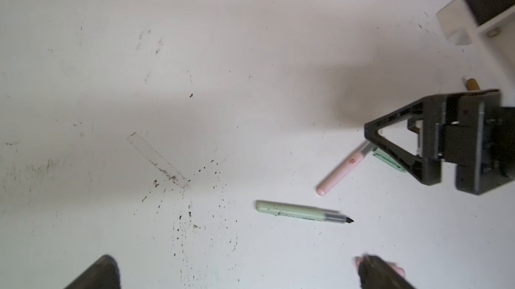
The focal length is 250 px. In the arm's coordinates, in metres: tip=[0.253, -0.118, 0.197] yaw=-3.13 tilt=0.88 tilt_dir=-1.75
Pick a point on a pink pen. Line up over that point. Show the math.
Pink pen: at (358, 155)
Going straight down, the gripper lands at: (198, 250)
Offset right in the picture ~ 0.211 m
Offset up in the picture ~ 0.109 m
Picture right, in the arm's axes = (cos(yaw), sin(yaw)) = (cos(-3.13), sin(-3.13)) = (-1.000, -0.012)
Picture up, in the arm's axes = (-sin(yaw), cos(yaw)) = (0.012, -1.000)
Move = offset right * picture right + offset up * picture up = 0.211 * (-1.000, -0.012) + 0.109 * (0.012, -1.000) = (-0.210, -0.112) m
New position = tip + move = (0.253, -0.118) + (-0.210, -0.112) = (0.043, -0.230) m
Length of the move = sqrt((-0.210)**2 + (-0.112)**2) = 0.238 m
Already lined up (within 0.02 m)? 0.238 >= 0.02, so no
